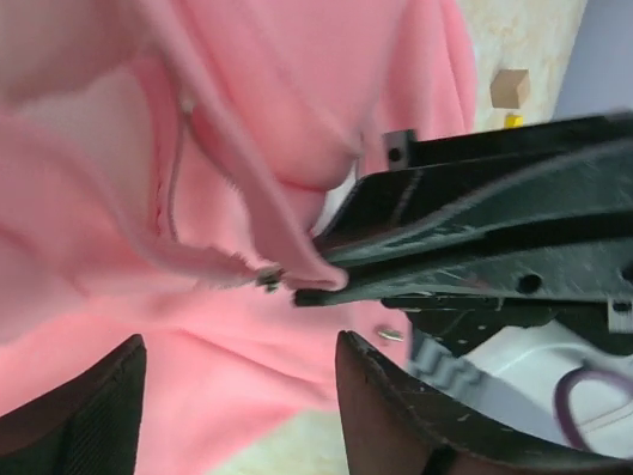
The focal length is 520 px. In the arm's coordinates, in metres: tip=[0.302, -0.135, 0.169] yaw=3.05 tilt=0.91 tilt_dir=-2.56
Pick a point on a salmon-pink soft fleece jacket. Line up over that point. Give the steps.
Salmon-pink soft fleece jacket: at (32, 160)
Going straight down, the gripper lands at: (146, 296)
Gap right in the picture ≈ -0.025 m
Gap up in the picture ≈ 0.048 m
Picture right, in the arm's axes = (cos(yaw), sin(yaw)) = (cos(3.05), sin(3.05)) = (-0.996, 0.091)
Picture up, in the arm's axes = (-sin(yaw), cos(yaw)) = (-0.091, -0.996)
Move = gap right * picture right + gap up * picture up = -0.025 * (-0.996, 0.091) + 0.048 * (-0.091, -0.996) = (0.021, -0.050) m
Goal = tip + move = (0.302, -0.135) + (0.021, -0.050) = (0.323, -0.185) m
Distance to move = sqrt(0.021^2 + (-0.050)^2) = 0.054 m
Lined up already (within 0.02 m)? 0.054 >= 0.02, so no
